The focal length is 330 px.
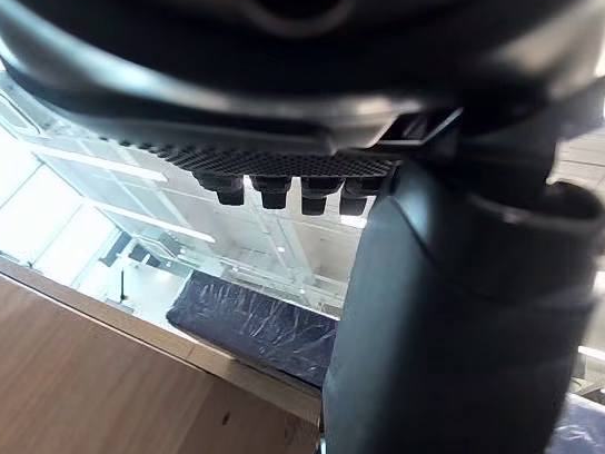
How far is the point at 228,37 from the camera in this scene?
1.69 inches

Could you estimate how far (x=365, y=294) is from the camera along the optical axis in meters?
0.060

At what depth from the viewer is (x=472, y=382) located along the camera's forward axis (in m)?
0.046

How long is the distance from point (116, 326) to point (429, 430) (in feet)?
0.709

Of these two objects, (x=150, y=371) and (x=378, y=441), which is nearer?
(x=378, y=441)

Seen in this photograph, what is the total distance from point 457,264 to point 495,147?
1.8 cm

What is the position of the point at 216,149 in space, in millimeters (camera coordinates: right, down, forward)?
(-16, -15, 62)

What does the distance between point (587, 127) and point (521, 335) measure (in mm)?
30

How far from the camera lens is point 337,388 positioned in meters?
0.066

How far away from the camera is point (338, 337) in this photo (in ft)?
0.231

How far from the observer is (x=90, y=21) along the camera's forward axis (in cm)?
4.1

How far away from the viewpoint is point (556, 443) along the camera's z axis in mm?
142

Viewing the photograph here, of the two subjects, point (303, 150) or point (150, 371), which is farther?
point (150, 371)

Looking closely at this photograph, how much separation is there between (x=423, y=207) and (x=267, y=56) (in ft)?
0.098

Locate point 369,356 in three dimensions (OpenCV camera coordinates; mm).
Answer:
(12, 22, 57)

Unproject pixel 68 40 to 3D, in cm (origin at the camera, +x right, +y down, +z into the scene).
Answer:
(-3.0, -2.4, 4.2)

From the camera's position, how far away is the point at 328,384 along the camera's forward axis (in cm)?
7.4

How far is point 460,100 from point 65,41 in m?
0.052

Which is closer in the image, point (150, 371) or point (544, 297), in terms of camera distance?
point (544, 297)

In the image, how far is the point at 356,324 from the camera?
2.41 inches
